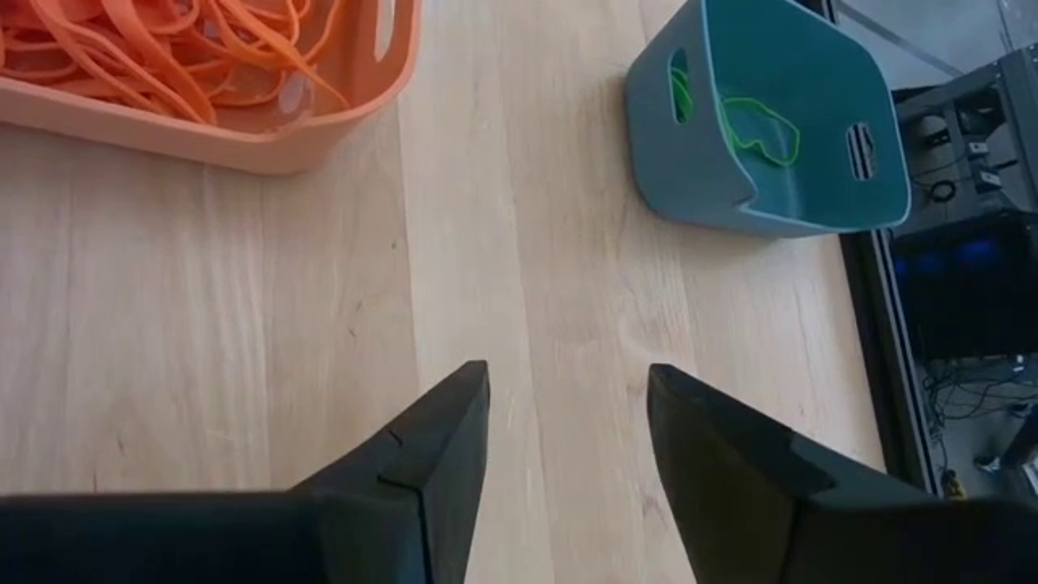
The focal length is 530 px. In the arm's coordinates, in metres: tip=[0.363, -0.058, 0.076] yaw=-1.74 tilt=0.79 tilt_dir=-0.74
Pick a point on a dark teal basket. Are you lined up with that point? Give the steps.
Dark teal basket: pixel (763, 132)
Going straight down, the gripper lands at: (431, 409)
Gap right in the image ≈ 0.196 m
Gap up in the image ≈ 0.169 m
Image right, in the arm's axes = (cos(yaw), sin(yaw)) = (cos(-1.74), sin(-1.74)) = (-0.168, -0.986)
Image up, in the arm's axes = (-sin(yaw), cos(yaw)) = (0.986, -0.168)
Move = gap right × image right + gap up × image up = 0.196 × (-0.168, -0.986) + 0.169 × (0.986, -0.168) = (0.134, -0.222) m
Goal = tip + move = (0.363, -0.058) + (0.134, -0.222) = (0.497, -0.280) m
Distance to move = √(0.134² + (-0.222)²) = 0.259 m
Lined up (within 0.02 m)? 0.259 ≥ 0.02, so no
